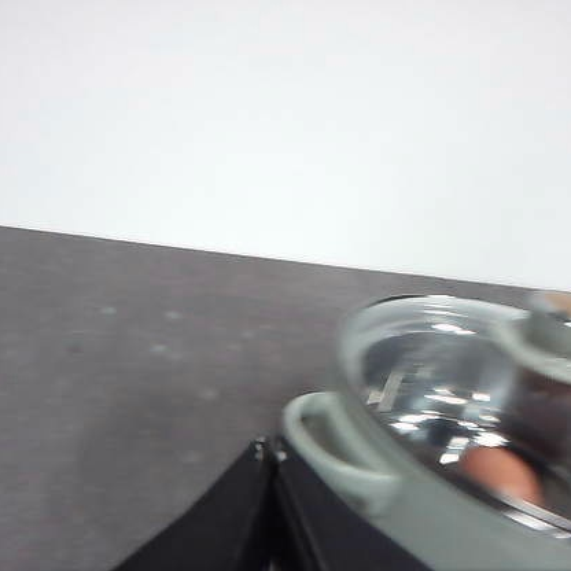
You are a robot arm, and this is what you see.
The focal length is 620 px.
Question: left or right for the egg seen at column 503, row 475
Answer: In the photo, the egg seen at column 503, row 475 is found to the right of the gripper.

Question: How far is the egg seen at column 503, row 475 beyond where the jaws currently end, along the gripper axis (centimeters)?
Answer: Moving straight along its axis, the tool tip reaches the level of the egg seen at column 503, row 475 after 20.9 centimetres.

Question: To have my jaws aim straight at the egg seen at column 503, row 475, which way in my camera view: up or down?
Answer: Per the wrist feed, pointing the jaws at the egg seen at column 503, row 475 needs a move down.

